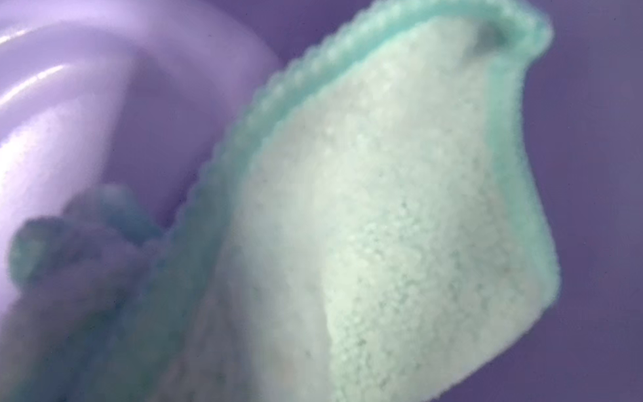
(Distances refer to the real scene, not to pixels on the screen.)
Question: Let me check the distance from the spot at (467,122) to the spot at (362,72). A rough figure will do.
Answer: Straight line: 21 mm.

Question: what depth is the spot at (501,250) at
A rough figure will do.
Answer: Maybe 95 mm.

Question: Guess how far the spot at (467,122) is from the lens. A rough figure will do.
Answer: It's 87 mm away.

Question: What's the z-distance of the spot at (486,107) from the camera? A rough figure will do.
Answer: Maybe 87 mm.

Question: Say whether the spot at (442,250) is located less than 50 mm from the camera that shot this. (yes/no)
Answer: no

